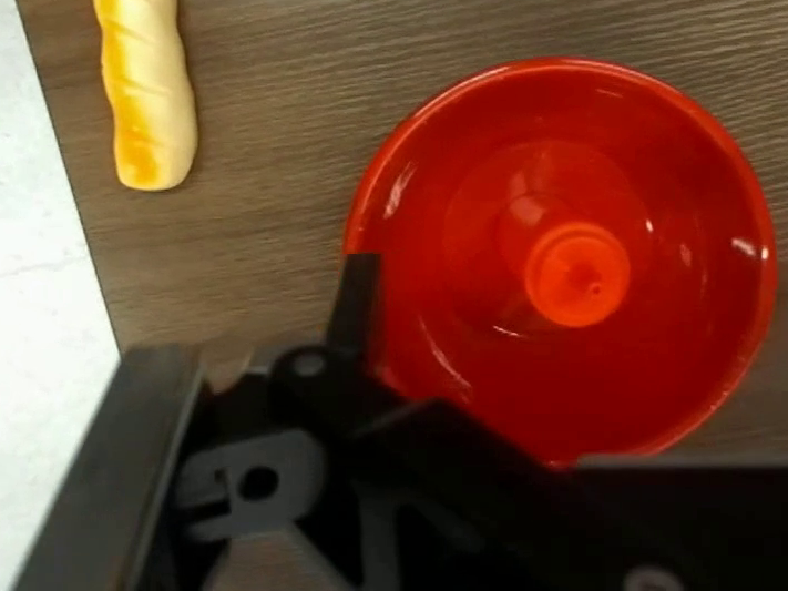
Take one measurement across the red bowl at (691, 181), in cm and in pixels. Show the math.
Actual size ~ 15.7 cm
Edge pixels: (372, 162), (760, 346)
Apparent size = sqrt((760 - 372)**2 + (346 - 162)**2) = 429 px
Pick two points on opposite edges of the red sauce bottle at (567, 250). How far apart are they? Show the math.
Actual size ~ 3.4 cm
Edge pixels: (525, 294), (596, 222)
Apparent size = sqrt((596 - 525)**2 + (294 - 222)**2) = 101 px
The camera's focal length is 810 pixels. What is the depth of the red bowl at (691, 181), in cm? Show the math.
Depth = focal length * actual size / apparent size = 810 * 15.7 / 429 = 29.6 cm
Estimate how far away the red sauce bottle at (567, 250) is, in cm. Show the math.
Depth = focal length * actual size / apparent size = 810 * 3.4 / 101 = 27.3 cm
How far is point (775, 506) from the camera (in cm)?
9.0
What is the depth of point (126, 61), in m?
0.32
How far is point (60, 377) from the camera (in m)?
1.13
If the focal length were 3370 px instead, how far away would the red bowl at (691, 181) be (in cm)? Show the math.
Depth = focal length * actual size / apparent size = 3370 * 15.7 / 429 = 123.3 cm
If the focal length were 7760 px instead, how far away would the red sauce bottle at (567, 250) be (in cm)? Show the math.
Depth = focal length * actual size / apparent size = 7760 * 3.4 / 101 = 261.2 cm
